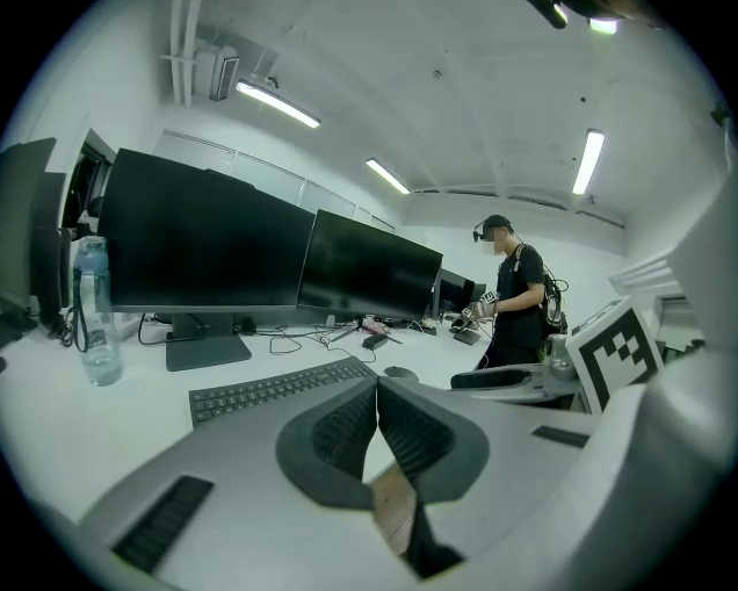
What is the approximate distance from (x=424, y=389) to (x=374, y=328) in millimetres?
768

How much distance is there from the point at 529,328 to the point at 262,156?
11.988 ft

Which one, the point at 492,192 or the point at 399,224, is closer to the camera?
the point at 492,192

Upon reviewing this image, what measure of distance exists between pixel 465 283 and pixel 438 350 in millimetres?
1233

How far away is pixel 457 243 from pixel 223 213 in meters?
4.15

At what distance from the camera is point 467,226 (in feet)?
11.49

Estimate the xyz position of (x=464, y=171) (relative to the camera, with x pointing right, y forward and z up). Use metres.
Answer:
(1.943, 2.857, 2.543)

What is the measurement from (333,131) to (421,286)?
3636mm

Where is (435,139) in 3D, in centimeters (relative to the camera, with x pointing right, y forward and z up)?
(113.5, 230.6, 268.4)

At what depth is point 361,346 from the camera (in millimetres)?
668

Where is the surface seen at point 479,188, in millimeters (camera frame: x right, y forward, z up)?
(2514, 3217, 2438)

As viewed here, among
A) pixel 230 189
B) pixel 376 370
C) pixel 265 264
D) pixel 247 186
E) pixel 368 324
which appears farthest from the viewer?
pixel 368 324

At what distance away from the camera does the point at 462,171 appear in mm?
2884

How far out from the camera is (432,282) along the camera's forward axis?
0.85m

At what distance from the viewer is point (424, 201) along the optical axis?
417.1 cm

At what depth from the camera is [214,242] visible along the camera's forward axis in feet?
1.04

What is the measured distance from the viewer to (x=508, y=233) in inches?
34.94

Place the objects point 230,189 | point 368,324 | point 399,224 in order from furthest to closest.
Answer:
point 399,224, point 368,324, point 230,189

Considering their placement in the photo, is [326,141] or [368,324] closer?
[368,324]

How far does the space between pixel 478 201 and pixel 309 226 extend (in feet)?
14.46

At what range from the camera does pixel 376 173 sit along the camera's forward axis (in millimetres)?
3544

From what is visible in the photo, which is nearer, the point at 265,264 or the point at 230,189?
the point at 230,189

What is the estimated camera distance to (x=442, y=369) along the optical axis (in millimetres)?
606
